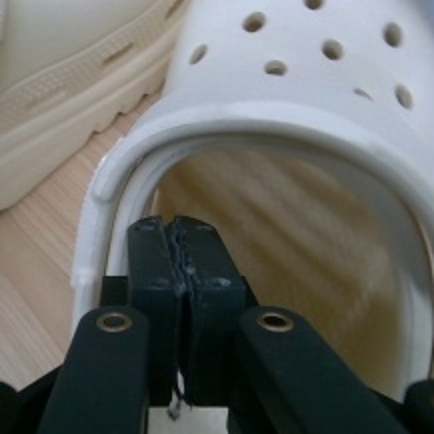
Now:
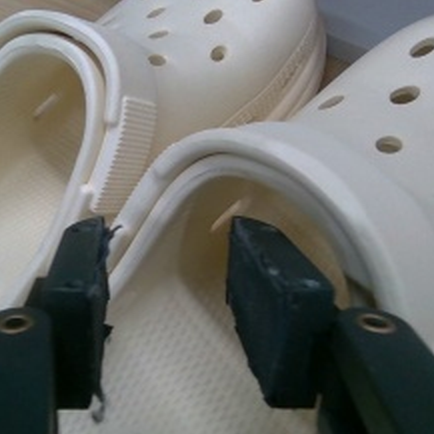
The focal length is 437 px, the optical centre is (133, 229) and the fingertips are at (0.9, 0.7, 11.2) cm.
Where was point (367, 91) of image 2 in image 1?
[221, 31]
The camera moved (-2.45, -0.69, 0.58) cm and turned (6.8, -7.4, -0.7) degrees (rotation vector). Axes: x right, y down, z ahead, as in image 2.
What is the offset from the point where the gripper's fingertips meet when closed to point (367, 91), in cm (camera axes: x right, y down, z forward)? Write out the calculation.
In image 1: (221, 31)
Lens distortion: small
With the camera's turn undone = (221, 31) rotated by (-6.8, 7.4, 0.7) degrees = (278, 86)
Shift in x = 278 - 367 = -89 px
Pixels from centre = 278 - 133 = 145 px
Depth = (focal length × move right - pixels from centre × move ahead) / shift = (437 × (-2.45) - 145 × 0.58) / (-89) = (-1070.65 - 84.1) / (-89) = -1154.75 / (-89) = 13.0 cm
Right of the camera = (x - centre x) × depth / focal length = (367 - 133) × 13.0 / 437 = 7.0 cm
Down from the camera = (y - centre y) × depth / focal length = (91 - 229) × 13.0 / 437 = -4.1 cm
From the fingertips = (right, down, depth) - fingertips = (7.0, -4.1, 13.0) - (0.9, 0.7, 11.2) = (6.1, -4.8, 1.8) cm
Between the fingers? no
